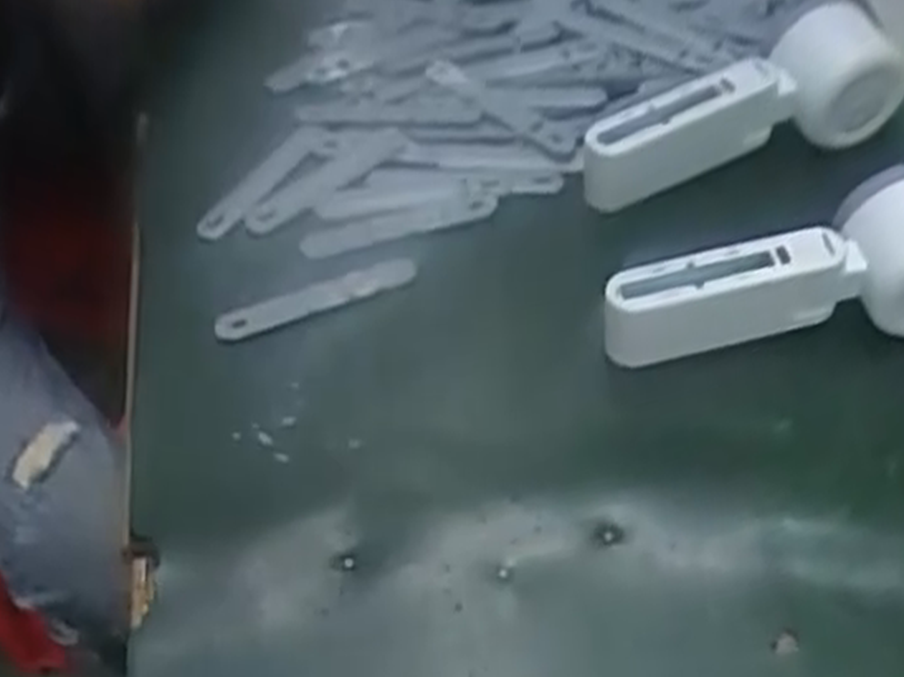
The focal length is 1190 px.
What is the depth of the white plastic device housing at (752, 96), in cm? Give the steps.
Opposite edges: (587, 204), (895, 43)
Real span ≈ 17.2 cm
Span in pixels = √((895 - 587)² + (204 - 43)²) = 348 px
Depth = focal length · real span / span in pixels = 1190 · 17.2 / 348 = 58.8 cm
